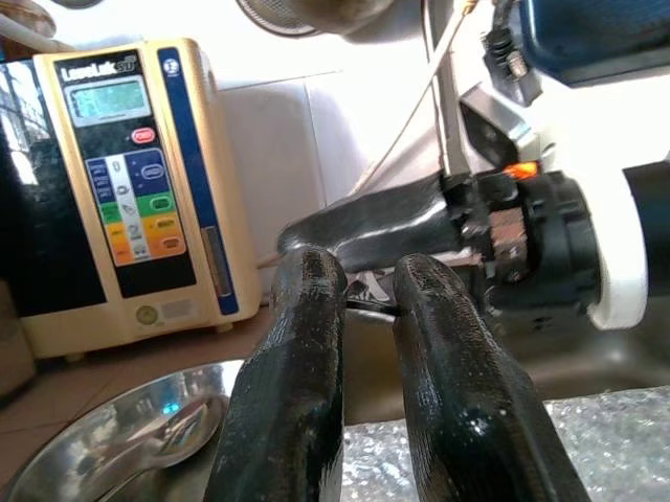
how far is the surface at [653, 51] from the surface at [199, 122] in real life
About 21.2 inches
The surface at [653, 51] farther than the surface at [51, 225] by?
About 5.1 inches
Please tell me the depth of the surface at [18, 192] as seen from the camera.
About 14.6 inches
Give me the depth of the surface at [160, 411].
About 10.9 inches
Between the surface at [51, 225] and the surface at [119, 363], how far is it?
About 5.6 inches
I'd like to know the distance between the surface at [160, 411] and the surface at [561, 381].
About 17.9 inches
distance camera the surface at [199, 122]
About 15.0 inches
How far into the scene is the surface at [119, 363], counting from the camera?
About 15.9 inches
